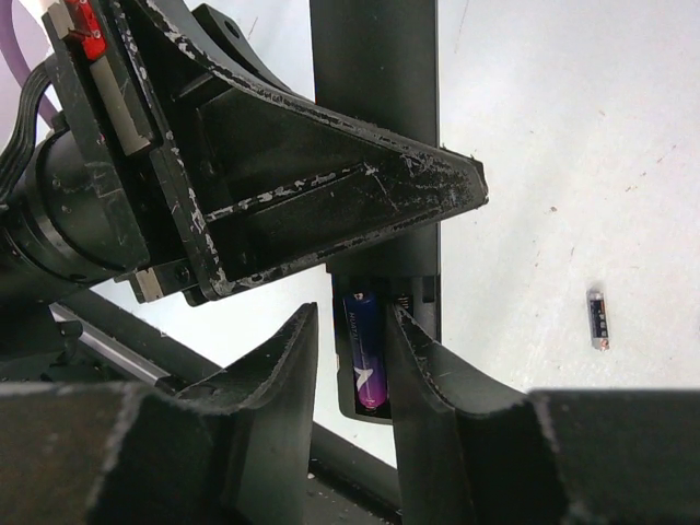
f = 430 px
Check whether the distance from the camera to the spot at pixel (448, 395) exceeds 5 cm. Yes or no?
yes
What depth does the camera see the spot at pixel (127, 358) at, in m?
It's 0.415 m away.
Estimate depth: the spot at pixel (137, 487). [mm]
I'd estimate 35 mm.
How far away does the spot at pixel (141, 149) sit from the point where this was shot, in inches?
Depth: 4.7 in.
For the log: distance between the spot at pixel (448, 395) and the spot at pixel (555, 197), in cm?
I'd say 30.5 cm.
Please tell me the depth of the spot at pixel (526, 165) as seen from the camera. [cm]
That's 34.2 cm.
